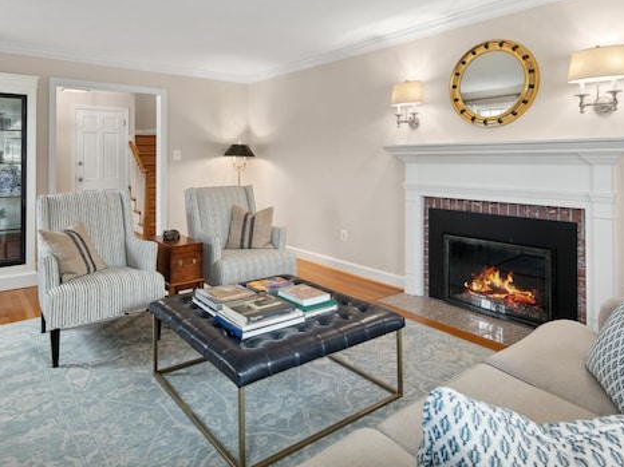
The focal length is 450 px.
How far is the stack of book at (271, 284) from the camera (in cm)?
256.8
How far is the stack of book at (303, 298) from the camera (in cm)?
226.2
